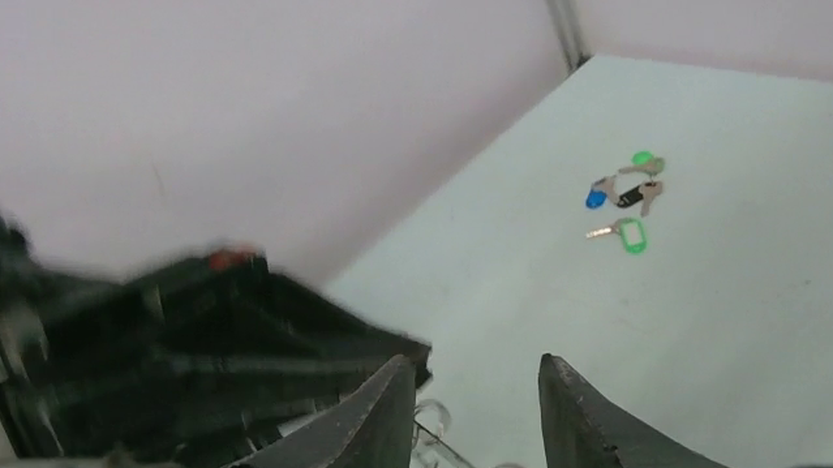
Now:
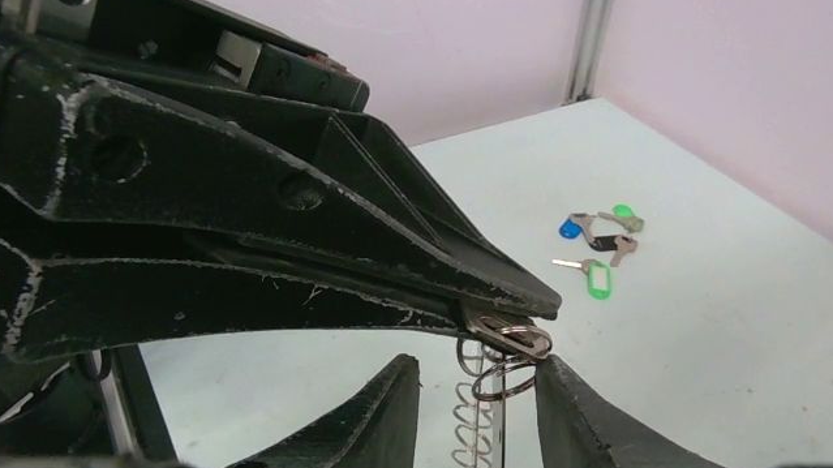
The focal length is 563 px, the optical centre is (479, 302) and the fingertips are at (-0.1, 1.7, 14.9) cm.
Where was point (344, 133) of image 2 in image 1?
[247, 306]
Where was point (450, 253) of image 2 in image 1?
[327, 358]
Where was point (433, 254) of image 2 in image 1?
[303, 373]
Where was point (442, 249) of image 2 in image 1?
[321, 358]
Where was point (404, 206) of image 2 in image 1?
[289, 343]
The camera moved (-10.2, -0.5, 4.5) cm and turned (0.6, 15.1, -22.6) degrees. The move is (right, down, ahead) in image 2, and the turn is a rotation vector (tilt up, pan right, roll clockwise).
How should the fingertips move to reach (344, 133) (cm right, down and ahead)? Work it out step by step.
In image 1: (247, 306)
Lens distortion: small
Without the rotation = (247, 306) rotated by (-0.6, -15.1, 22.6) degrees = (71, 177)
Disparity in x = 71 - 344 = -273 px
Pixels from centre = 71 - 479 = -408 px
Depth = (focal length * move right - pixels from centre * move ahead) / disparity = (563 * (-10.2) - (-408) * 4.5) / (-273) = (-5742.6 - (-1836)) / (-273) = -3906.6 / (-273) = 14.3 cm
Right of the camera = (x - centre x) * depth / focal length = (344 - 479) * 14.3 / 563 = -3.4 cm
Down from the camera = (y - centre y) * depth / focal length = (133 - 302) * 14.3 / 563 = -4.3 cm
From the fingertips = (right, down, depth) - fingertips = (-3.4, -4.3, 14.3) - (-0.1, 1.7, 14.9) = (-3.3, -6.0, -0.6) cm
Between the fingers? no
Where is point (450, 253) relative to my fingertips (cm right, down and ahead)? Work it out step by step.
In image 1: (327, 358)
Lens distortion: small
Without the rotation = (327, 358) rotated by (-0.6, -15.1, 22.6) degrees = (142, 269)
Disparity in x = 142 - 450 = -308 px
Pixels from centre = 142 - 479 = -337 px
Depth = (focal length * move right - pixels from centre * move ahead) / disparity = (563 * (-10.2) - (-337) * 4.5) / (-308) = (-5742.6 - (-1516.5)) / (-308) = -4226.1 / (-308) = 13.7 cm
Right of the camera = (x - centre x) * depth / focal length = (450 - 479) * 13.7 / 563 = -0.7 cm
Down from the camera = (y - centre y) * depth / focal length = (253 - 302) * 13.7 / 563 = -1.2 cm
From the fingertips = (right, down, depth) - fingertips = (-0.7, -1.2, 13.7) - (-0.1, 1.7, 14.9) = (-0.6, -2.9, -1.2) cm
Between the fingers? no
